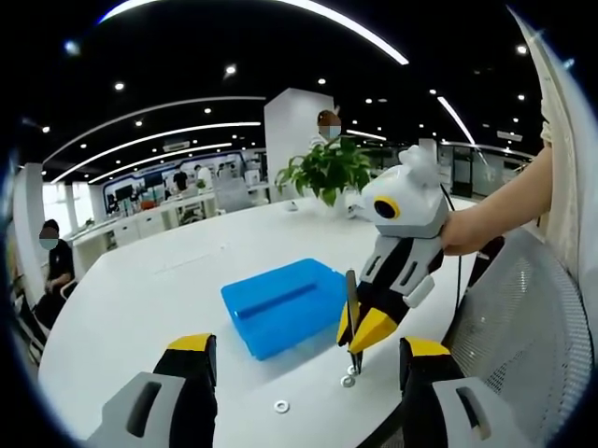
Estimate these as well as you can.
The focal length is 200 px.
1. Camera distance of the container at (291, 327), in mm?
215 mm
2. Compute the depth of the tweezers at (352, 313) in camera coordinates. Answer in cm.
16.7 cm
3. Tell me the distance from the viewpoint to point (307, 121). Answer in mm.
2777 mm
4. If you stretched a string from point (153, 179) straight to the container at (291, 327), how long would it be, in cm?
560.5 cm
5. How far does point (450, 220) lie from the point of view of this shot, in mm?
162 mm
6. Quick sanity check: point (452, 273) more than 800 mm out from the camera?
No
